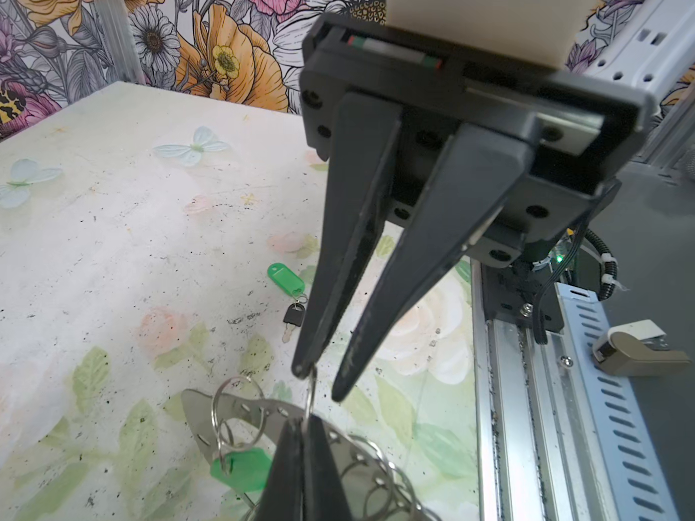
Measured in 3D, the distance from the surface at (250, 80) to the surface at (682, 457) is 780 mm.
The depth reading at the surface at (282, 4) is 581 mm.
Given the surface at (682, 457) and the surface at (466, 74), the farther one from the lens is the surface at (682, 457).
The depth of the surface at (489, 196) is 93 mm.
